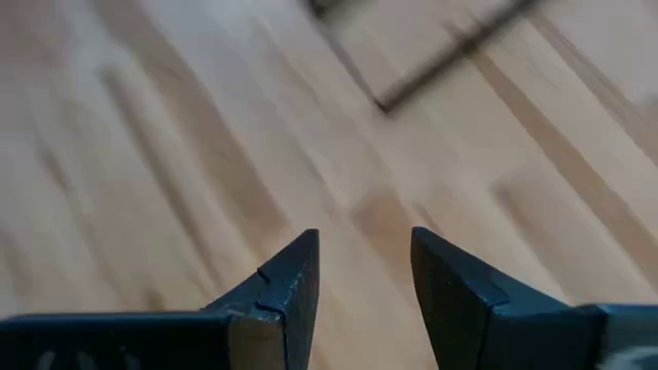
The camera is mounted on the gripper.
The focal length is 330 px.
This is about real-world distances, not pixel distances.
What is the distance between pixel [446, 249] and pixel [507, 130], measured point to point?
17.2 cm
Which is closer to where the photo was taken from, pixel [446, 249] or pixel [584, 293]?
pixel [446, 249]
pixel [155, 303] or pixel [507, 130] nearer to camera
pixel [507, 130]
how far away is pixel [544, 51] from the camera in this shot
22.0 cm
